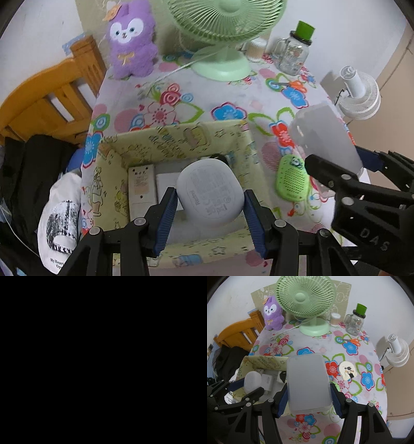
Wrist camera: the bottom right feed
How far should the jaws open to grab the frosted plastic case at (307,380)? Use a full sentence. The frosted plastic case at (307,380) measures 5.6 cm across.
